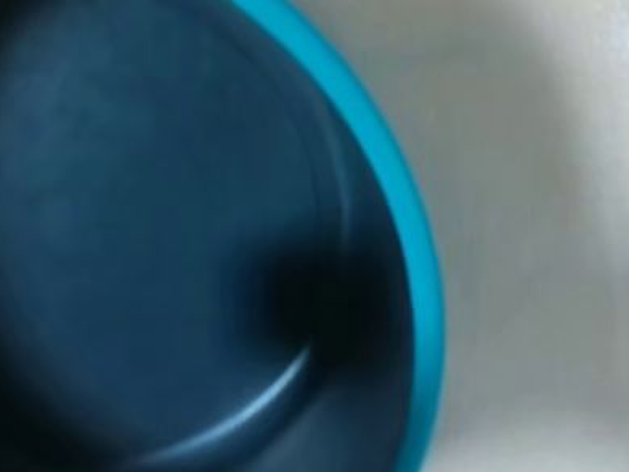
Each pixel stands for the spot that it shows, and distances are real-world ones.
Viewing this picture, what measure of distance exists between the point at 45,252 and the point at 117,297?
0.050ft

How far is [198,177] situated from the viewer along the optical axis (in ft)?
0.58

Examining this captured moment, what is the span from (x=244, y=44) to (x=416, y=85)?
0.03m

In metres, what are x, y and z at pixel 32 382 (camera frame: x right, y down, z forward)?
(-0.052, 0.027, 0.184)

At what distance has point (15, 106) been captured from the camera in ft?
0.56

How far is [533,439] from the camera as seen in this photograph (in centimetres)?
19.6

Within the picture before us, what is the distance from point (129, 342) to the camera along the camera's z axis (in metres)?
0.18

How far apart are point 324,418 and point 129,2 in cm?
7.9

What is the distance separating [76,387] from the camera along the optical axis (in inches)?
7.28

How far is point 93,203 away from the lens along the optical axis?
0.18 m

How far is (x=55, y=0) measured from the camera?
166 mm

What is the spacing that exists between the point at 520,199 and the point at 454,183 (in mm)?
13

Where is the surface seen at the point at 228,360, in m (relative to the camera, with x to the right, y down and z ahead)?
(-0.016, 0.023, 0.186)

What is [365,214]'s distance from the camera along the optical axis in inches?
6.90

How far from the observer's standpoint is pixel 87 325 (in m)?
0.18

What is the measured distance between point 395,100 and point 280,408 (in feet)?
0.20

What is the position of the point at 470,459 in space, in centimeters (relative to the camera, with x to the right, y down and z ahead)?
(3.1, 4.4, 19.7)
